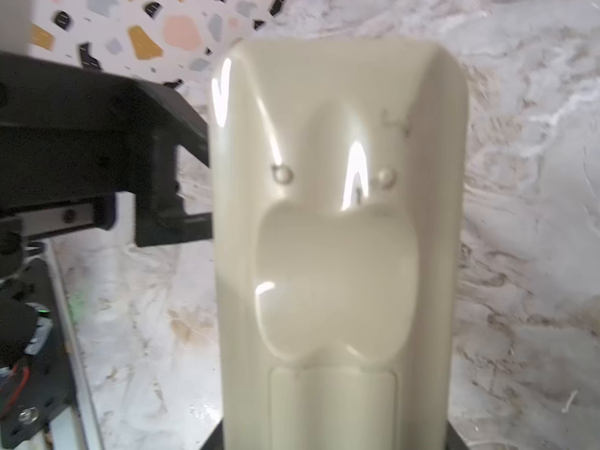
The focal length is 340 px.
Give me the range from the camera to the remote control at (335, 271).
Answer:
5.9 centimetres
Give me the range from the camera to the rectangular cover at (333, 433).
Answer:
6.1 centimetres
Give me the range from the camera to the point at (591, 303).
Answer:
23.3 centimetres
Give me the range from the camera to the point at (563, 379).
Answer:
21.7 centimetres
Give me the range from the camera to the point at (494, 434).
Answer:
21.6 centimetres
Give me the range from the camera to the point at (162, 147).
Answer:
15.1 centimetres
